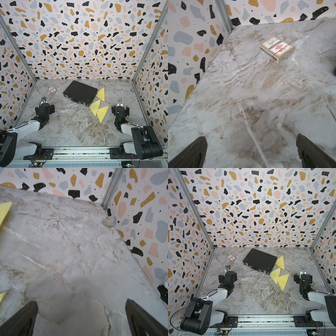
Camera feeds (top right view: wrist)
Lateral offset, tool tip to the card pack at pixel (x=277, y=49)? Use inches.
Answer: For the card pack at pixel (x=277, y=49): 2.9 inches to the right.
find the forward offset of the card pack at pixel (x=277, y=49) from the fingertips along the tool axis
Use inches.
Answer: About 8.5 inches along the axis.
